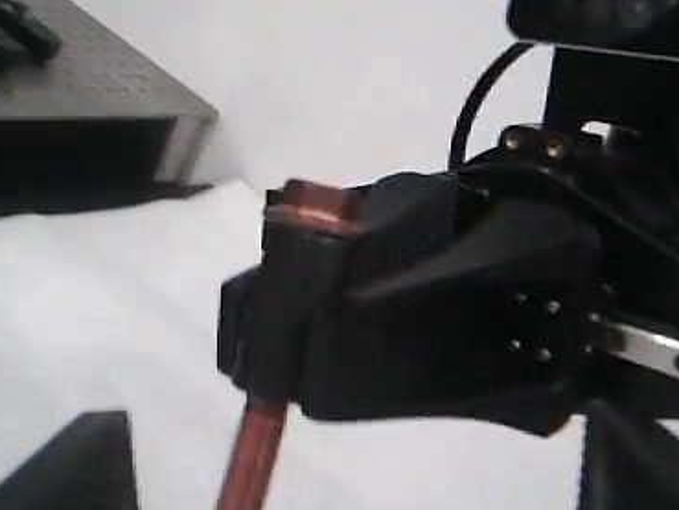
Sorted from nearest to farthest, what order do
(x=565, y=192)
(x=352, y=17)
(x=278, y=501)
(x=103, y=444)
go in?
1. (x=103, y=444)
2. (x=565, y=192)
3. (x=278, y=501)
4. (x=352, y=17)

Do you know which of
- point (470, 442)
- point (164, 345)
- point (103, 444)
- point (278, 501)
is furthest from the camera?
point (470, 442)

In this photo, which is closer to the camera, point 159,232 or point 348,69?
point 159,232

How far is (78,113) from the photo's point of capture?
0.736m

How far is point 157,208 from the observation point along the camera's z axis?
31.29 inches

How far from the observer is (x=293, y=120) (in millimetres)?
894

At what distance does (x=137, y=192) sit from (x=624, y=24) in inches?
26.16

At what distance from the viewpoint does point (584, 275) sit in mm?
200

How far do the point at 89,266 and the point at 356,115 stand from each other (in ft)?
1.034

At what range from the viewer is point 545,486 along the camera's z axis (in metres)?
0.733

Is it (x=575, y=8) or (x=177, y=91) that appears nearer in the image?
(x=575, y=8)

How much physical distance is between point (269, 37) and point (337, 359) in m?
0.756

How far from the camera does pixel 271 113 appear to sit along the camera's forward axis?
0.903 meters

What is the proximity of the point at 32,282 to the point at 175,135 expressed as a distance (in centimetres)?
31.5

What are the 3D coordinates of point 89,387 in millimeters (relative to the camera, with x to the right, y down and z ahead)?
(-148, 78, 544)

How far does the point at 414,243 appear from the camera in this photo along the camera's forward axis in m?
0.197

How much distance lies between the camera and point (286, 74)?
888 mm

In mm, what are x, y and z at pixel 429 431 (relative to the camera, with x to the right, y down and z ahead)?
(70, 137, 711)

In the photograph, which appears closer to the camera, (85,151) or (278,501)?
(278,501)

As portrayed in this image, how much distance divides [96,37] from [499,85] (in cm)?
41.7

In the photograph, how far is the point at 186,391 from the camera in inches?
23.23

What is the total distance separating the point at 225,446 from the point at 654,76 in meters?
0.394

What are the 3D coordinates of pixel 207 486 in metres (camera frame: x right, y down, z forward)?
(-0.076, 0.132, 0.525)
